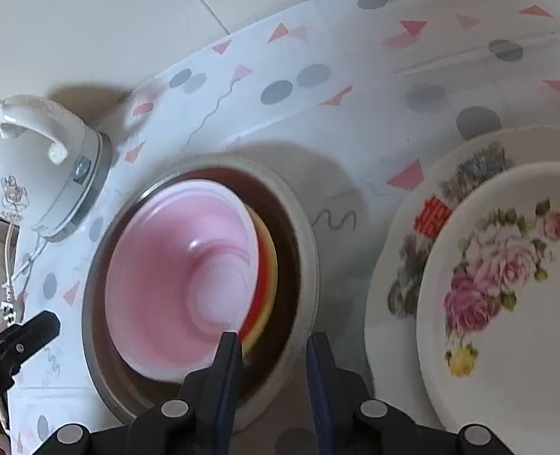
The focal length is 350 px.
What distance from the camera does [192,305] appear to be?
9.19 inches

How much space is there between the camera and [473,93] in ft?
0.665

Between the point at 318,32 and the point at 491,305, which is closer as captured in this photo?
the point at 491,305

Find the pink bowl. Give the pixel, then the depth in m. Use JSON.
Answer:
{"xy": [174, 285], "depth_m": 0.230}

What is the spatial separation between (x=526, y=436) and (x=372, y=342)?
0.097 metres

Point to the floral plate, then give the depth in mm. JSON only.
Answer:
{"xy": [546, 308], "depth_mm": 134}

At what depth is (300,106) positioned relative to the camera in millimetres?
264

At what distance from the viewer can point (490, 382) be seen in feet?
0.434

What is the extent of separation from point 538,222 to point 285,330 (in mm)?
144

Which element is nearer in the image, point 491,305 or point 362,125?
point 491,305

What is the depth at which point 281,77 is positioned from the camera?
28.8cm

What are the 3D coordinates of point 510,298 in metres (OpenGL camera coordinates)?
(0.116, -0.034, -0.143)

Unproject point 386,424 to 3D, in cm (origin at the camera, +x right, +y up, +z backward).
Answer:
(2.5, -4.6, -6.9)

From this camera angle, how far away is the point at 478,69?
0.683ft

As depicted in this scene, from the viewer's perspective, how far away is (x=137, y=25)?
0.325 metres

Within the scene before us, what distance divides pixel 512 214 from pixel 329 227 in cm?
11.0

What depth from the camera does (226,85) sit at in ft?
1.045

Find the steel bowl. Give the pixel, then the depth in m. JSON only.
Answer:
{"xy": [303, 250], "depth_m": 0.160}

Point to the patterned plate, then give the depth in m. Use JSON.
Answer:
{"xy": [394, 262], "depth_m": 0.155}

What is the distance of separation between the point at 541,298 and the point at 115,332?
9.48 inches

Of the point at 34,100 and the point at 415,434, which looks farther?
the point at 34,100
